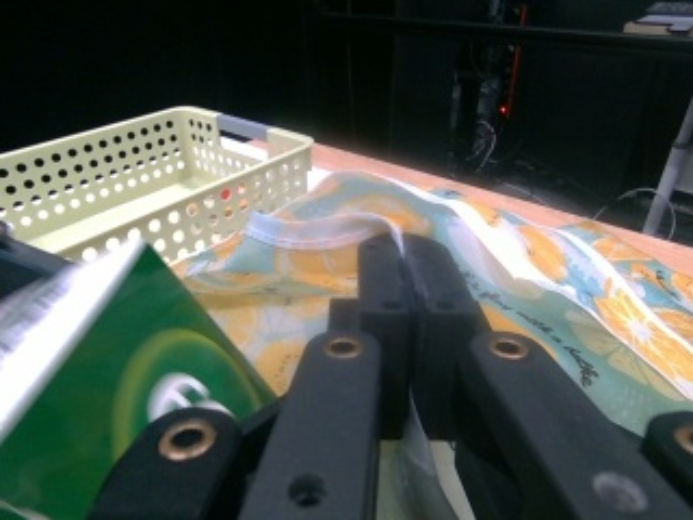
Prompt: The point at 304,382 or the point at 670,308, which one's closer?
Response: The point at 304,382

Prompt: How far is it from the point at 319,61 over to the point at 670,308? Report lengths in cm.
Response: 129 cm

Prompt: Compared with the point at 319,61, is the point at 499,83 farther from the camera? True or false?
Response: True

